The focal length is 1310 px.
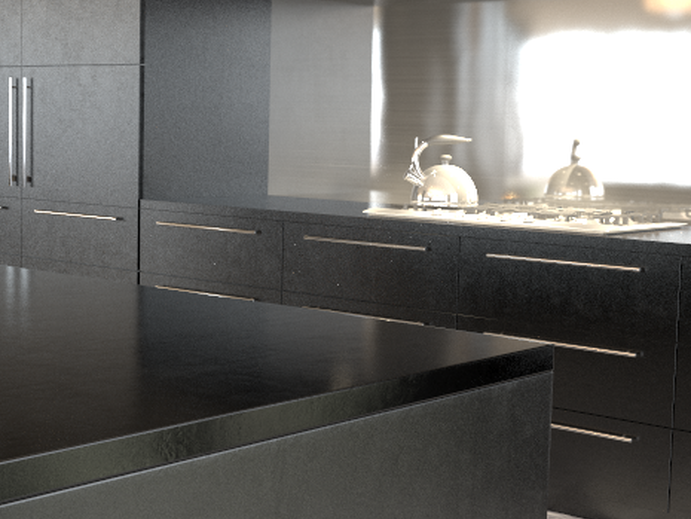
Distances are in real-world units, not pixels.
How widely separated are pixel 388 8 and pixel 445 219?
1178 millimetres

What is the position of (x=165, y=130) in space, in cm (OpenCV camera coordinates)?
(-67, -48, 491)

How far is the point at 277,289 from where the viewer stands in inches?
175

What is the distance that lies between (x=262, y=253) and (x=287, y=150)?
93 centimetres

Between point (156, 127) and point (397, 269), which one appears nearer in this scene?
point (397, 269)

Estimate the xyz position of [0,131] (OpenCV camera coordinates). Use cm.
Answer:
(-141, -52, 536)

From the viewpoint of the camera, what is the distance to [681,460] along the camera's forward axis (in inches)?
139

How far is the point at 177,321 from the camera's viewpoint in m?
1.63

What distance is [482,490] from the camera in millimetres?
1437

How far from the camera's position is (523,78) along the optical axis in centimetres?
457

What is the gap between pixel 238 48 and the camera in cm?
518

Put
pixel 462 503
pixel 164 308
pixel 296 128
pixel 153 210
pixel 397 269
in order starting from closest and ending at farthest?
pixel 462 503
pixel 164 308
pixel 397 269
pixel 153 210
pixel 296 128

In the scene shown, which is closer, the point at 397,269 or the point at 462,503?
the point at 462,503

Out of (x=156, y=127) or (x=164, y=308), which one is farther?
(x=156, y=127)

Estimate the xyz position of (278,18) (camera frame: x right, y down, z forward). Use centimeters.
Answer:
(-27, -97, 528)

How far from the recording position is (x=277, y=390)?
1220mm

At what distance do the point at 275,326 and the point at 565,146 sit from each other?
9.93 feet

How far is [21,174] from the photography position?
5.30 m

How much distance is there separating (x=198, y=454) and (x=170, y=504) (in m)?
0.05

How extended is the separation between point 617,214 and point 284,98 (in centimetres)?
165

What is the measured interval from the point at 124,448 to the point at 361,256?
10.4 ft

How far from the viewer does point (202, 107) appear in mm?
5054

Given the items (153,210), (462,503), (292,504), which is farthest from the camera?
(153,210)
